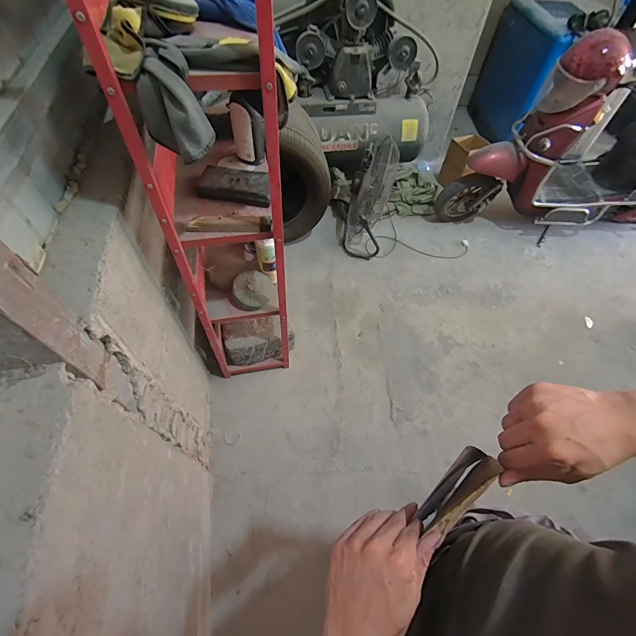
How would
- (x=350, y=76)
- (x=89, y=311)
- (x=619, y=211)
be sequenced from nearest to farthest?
(x=89, y=311) → (x=350, y=76) → (x=619, y=211)

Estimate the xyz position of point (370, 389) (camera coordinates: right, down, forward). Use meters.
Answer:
(0.235, 0.319, 1.502)

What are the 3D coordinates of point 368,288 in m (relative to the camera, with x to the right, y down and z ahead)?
(0.272, -0.160, 1.820)

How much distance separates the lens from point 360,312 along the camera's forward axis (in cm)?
174.4

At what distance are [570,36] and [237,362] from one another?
96.57 inches

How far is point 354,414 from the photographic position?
1428 millimetres

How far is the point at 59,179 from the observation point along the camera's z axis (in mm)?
807

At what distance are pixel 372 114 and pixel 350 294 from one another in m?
1.057

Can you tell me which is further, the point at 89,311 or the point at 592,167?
the point at 592,167

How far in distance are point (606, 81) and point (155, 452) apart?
6.856ft

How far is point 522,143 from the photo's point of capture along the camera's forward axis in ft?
5.459

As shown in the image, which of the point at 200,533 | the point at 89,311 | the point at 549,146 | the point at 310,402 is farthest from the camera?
the point at 549,146

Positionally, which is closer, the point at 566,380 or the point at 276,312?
the point at 276,312

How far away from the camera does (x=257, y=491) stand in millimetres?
1240

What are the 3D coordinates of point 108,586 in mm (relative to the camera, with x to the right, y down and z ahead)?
(-347, 444, 557)

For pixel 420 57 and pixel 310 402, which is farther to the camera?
pixel 420 57

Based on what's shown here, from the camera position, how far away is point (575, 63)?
1335mm

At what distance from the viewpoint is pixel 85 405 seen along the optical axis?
1.910ft

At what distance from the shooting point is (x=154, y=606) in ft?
2.262

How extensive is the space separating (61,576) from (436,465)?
1.199m

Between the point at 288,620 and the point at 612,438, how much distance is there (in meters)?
1.132

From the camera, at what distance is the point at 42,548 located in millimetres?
437

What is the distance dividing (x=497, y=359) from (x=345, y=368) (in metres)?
0.735
